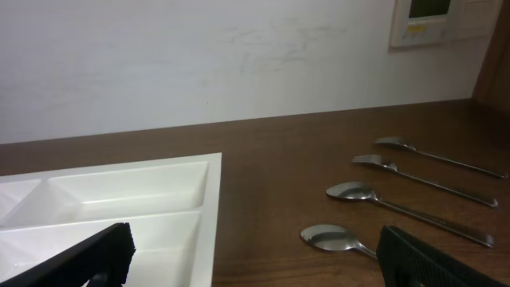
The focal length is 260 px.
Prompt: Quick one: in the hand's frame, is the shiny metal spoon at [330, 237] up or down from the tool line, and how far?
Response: down by 15.9 centimetres

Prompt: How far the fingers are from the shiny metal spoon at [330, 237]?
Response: 24.4 centimetres

